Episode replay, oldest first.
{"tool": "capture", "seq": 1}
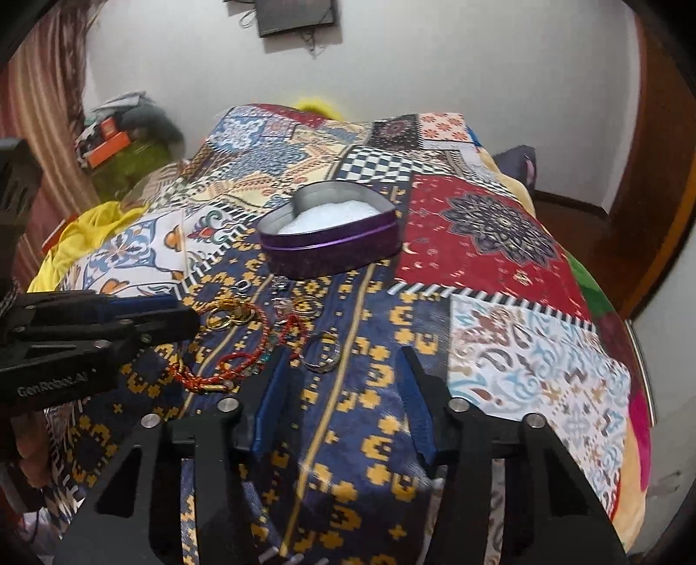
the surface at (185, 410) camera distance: 4 in
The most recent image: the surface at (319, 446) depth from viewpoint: 4 in
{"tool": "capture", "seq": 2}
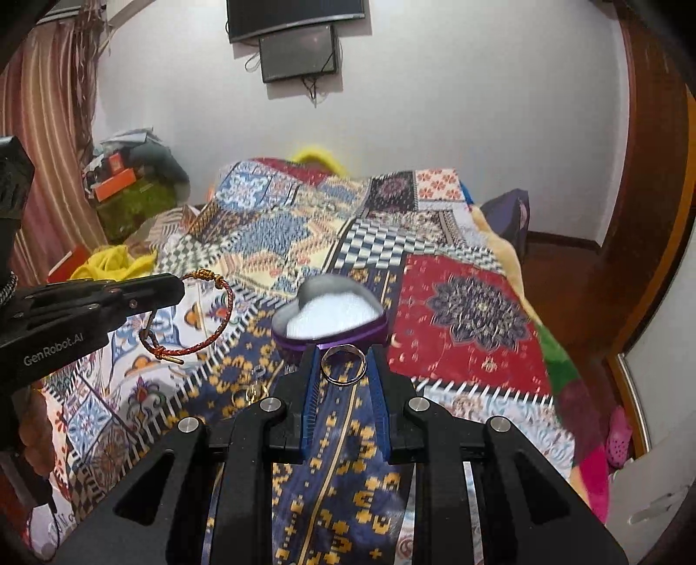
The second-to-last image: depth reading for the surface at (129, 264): 7 in
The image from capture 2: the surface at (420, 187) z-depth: 26 in
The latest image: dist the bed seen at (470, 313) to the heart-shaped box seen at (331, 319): 5 in
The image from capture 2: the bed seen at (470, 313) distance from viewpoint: 10 in
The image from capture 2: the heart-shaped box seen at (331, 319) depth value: 9 in
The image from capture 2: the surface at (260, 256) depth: 14 in
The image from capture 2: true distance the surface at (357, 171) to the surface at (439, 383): 55 in
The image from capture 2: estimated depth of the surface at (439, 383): 7 in
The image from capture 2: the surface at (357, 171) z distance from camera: 55 in
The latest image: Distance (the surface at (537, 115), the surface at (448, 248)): 54 in
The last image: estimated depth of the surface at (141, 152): 45 in
